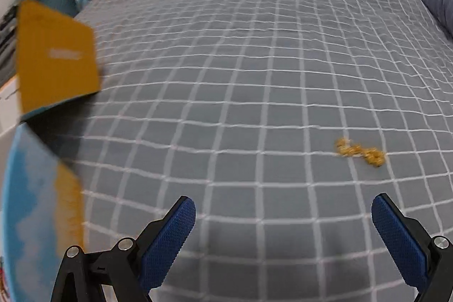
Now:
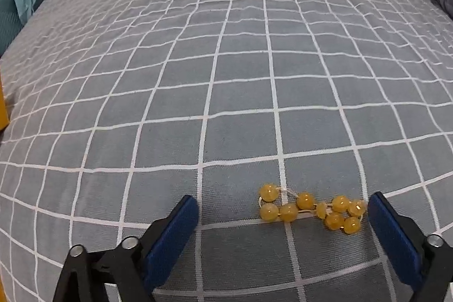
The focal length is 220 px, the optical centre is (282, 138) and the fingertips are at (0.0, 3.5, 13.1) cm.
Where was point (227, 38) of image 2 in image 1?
[304, 61]
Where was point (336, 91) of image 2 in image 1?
[372, 106]
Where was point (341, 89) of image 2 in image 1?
[373, 101]
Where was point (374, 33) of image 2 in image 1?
[395, 66]
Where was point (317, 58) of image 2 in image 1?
[359, 81]
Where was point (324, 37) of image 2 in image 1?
[363, 67]
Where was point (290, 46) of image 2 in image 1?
[343, 72]
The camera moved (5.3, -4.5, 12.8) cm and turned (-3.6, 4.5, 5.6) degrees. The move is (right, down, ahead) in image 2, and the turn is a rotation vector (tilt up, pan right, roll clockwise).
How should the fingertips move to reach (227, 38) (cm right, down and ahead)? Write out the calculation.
Same point in image 1: (304, 61)
Lens distortion: too large to triangulate
Depth by eye: about 20.2 cm
Right of the camera: about -5.6 cm
Down from the camera: about -10.1 cm
Offset = (right, down, depth) - fingertips = (-5.6, -10.1, 20.2) - (0.0, 3.5, 13.1) = (-5.6, -13.6, 7.1) cm
Is that point where the fingertips would close? no
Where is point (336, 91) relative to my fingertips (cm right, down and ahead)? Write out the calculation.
Same point in image 1: (372, 106)
Lens distortion: too large to triangulate
Depth by eye: about 17.0 cm
Right of the camera = (x - centre x) * depth / focal length = (336 - 282) * 17.0 / 220 = 4.2 cm
Down from the camera = (y - centre y) * depth / focal length = (91 - 138) * 17.0 / 220 = -3.6 cm
Offset = (right, down, depth) - fingertips = (4.2, -3.6, 17.0) - (0.0, 3.5, 13.1) = (4.2, -7.1, 3.9) cm
Is that point where the fingertips would close? no
